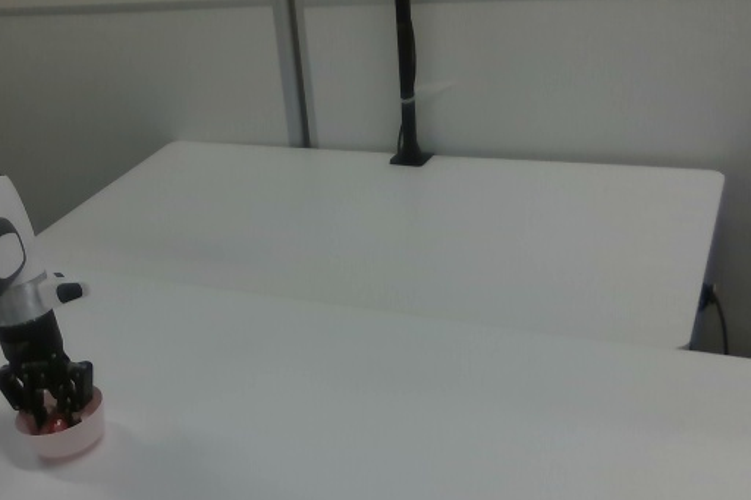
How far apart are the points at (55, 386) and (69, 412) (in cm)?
4.2
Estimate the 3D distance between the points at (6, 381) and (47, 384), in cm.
6.6
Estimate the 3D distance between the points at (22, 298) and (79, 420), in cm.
19.0
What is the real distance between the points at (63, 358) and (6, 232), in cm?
20.3
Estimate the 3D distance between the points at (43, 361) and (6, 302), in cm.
10.0
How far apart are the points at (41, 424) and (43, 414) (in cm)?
1.4
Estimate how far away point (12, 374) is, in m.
1.174
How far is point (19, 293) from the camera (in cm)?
107.6
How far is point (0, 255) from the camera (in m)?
0.996
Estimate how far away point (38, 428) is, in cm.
119.5
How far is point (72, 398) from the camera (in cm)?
117.7
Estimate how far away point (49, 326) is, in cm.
112.1
